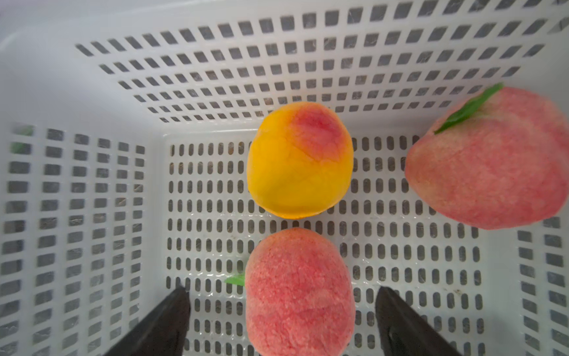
i need the depth for the yellow-orange fruit at (299,160)
roughly 11.5 cm
What's the camera's distance to the peach at (299,300)?
roughly 11.6 cm
Estimate the true distance between the yellow-orange fruit at (299,160) and the peach at (299,300).
roughly 6.8 cm
